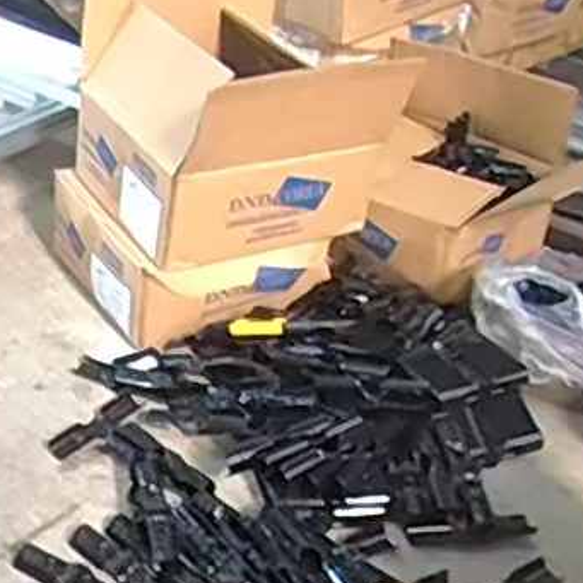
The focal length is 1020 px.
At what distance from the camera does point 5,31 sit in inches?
64.51

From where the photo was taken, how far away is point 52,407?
1.197 metres

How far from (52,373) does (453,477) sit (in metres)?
0.489

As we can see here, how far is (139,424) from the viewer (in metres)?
1.174

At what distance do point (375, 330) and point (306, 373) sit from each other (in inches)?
4.18

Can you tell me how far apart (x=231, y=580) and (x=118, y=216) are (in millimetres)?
484

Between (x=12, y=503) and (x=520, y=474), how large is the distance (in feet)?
1.817

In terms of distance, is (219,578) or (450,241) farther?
(450,241)

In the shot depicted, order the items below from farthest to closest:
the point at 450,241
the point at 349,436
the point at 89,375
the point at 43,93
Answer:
the point at 43,93, the point at 450,241, the point at 89,375, the point at 349,436

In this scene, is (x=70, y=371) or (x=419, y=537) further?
(x=70, y=371)

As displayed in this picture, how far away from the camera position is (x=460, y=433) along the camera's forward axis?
3.876 ft

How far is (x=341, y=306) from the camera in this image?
4.506 feet

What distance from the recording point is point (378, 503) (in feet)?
3.594

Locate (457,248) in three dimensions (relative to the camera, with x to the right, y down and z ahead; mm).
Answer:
(220, -59, 1400)

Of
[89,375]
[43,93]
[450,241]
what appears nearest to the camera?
[89,375]

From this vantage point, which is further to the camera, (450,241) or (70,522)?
(450,241)

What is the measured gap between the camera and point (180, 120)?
1.161 metres

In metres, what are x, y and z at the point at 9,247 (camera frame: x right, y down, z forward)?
(-0.416, -0.065, 1.465)

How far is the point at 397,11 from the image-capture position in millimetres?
1540

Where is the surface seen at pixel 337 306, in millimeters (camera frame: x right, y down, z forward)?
(60, 19, 1377)

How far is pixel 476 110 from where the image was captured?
5.112 feet

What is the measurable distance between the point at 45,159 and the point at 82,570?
883mm

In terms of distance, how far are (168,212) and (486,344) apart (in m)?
0.422
